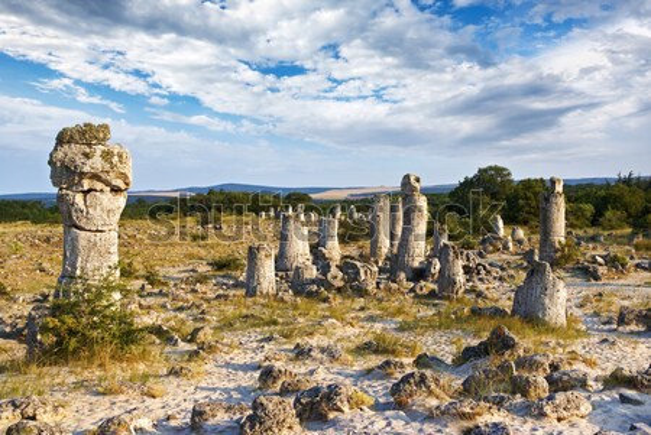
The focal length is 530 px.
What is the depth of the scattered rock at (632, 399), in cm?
615.8
